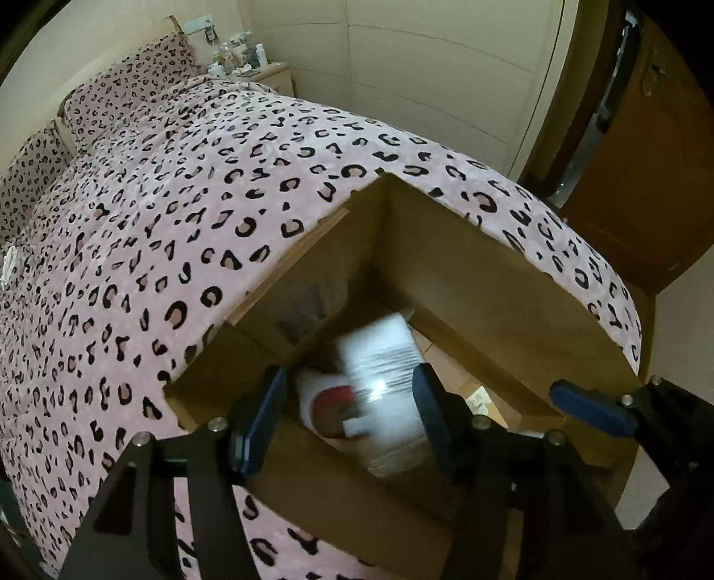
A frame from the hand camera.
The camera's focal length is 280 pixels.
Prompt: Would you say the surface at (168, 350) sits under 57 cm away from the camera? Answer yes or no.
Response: yes

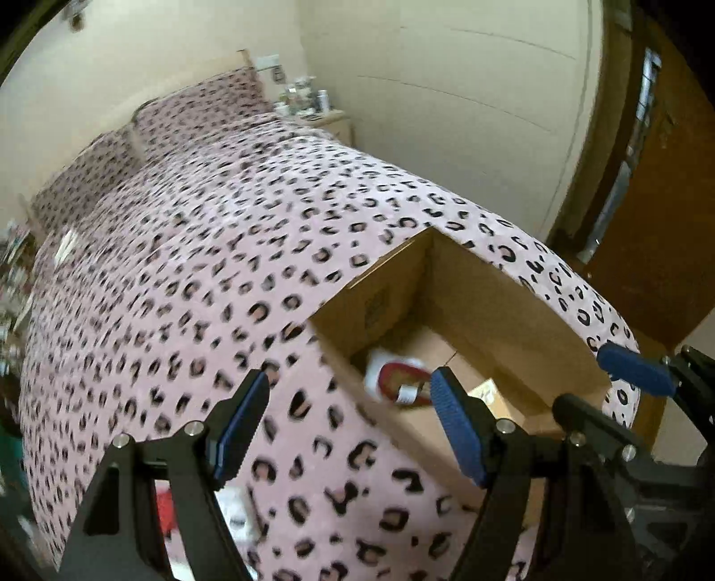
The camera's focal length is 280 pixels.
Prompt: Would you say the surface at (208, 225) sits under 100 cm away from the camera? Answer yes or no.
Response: yes

